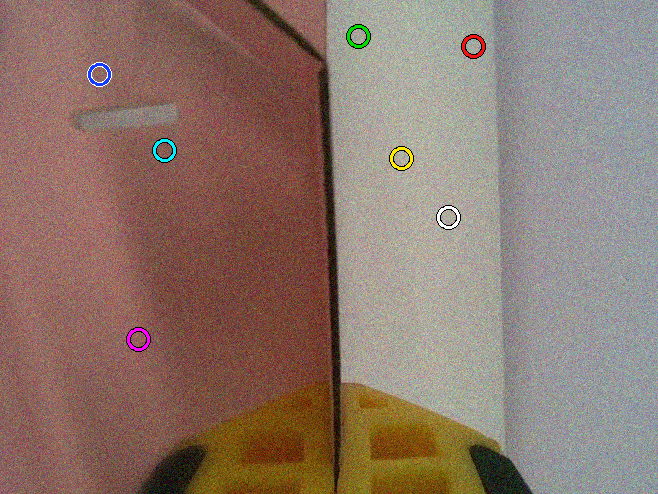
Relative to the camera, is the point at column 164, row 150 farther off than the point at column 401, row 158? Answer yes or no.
No.

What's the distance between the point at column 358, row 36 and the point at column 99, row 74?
5.5 in.

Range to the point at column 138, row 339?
6.2 in.

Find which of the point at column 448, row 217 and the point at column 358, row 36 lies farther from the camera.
The point at column 448, row 217.

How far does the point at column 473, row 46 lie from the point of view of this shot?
12.9 in.

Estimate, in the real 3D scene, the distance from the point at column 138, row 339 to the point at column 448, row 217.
9.5 in.

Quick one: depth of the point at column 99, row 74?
5.5 in.

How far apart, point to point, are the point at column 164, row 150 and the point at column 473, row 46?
11.0 in.

